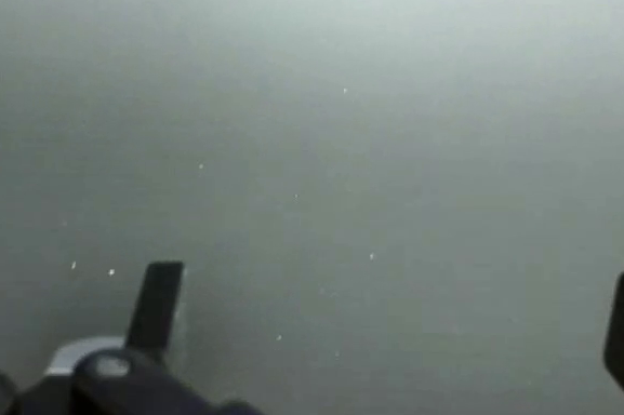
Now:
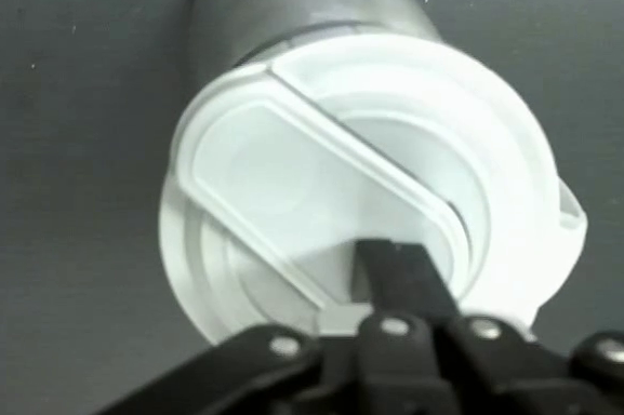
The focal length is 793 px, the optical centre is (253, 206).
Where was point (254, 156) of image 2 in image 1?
out of view
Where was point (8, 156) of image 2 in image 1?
out of view
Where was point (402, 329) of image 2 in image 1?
on the gripper
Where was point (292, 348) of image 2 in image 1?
on the gripper
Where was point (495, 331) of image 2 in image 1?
on the gripper
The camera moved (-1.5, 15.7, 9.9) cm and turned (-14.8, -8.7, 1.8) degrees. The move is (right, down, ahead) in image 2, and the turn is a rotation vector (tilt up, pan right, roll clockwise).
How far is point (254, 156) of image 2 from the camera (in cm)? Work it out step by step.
In image 1: out of view, so can't triangulate
Depth by eye ≈ 16.9 cm
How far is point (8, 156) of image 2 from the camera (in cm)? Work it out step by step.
In image 1: out of view, so can't triangulate
Depth by eye ≈ 42.1 cm
